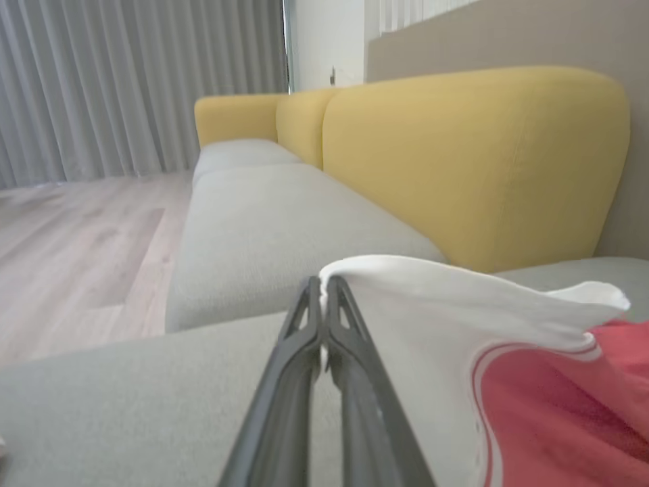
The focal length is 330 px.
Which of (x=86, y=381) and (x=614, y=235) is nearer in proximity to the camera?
(x=86, y=381)

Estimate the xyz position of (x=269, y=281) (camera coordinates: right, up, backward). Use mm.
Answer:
(-97, -66, -579)

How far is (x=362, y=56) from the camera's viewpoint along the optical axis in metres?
1.77

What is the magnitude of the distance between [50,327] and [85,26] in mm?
3074

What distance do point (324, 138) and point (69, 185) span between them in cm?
282.5

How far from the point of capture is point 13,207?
2.42 meters

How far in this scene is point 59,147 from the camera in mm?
3084

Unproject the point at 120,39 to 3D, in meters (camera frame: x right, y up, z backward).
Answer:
(-1.833, 1.838, -2.942)

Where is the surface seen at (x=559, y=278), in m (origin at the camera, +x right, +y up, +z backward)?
(0.361, -0.054, -0.501)

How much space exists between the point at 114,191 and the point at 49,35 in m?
1.52

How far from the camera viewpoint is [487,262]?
0.66 meters

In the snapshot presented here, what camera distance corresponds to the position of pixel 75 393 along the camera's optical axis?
0.32m

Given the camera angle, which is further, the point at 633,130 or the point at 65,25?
the point at 65,25

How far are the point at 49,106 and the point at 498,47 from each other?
3.69 metres

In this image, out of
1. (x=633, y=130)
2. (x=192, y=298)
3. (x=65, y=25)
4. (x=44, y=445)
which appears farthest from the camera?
(x=65, y=25)

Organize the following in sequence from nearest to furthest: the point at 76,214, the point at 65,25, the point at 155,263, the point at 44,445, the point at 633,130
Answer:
1. the point at 44,445
2. the point at 633,130
3. the point at 155,263
4. the point at 76,214
5. the point at 65,25

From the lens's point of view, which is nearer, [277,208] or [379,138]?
[277,208]

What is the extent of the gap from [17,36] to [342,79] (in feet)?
9.62

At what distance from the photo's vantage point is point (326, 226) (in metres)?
0.74

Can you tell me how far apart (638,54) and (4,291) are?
205.8cm

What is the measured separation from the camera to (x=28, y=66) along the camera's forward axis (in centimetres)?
282.1

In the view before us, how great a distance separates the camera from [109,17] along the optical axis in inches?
112.53

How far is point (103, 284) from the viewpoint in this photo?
50.41 inches
